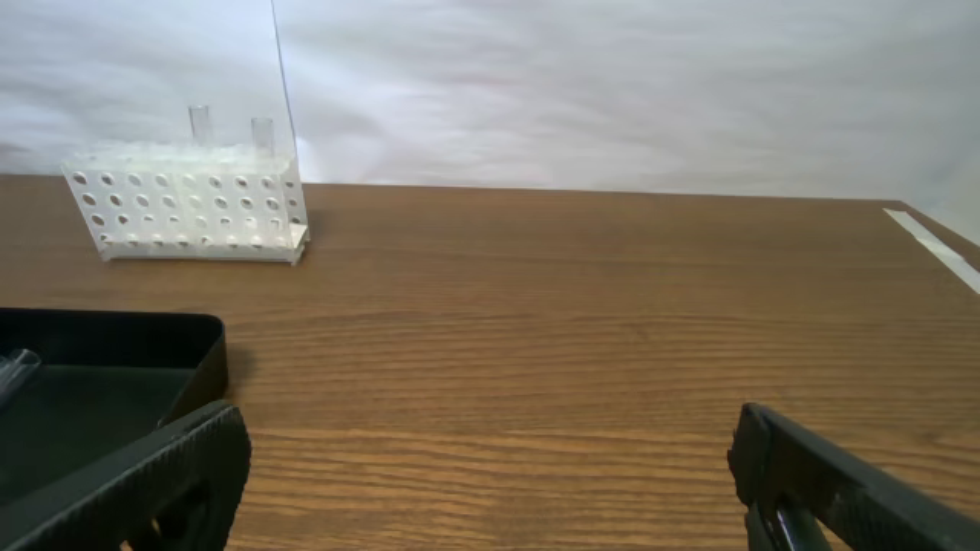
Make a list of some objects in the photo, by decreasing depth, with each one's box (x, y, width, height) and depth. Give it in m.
1. clear test tube: [251, 118, 23, 40]; 0.575 m
2. clear test tube: [188, 106, 25, 41]; 0.566 m
3. white test tube rack: [61, 107, 248, 158]; 0.426 m
4. black plastic tray: [0, 309, 227, 198]; 0.323 m

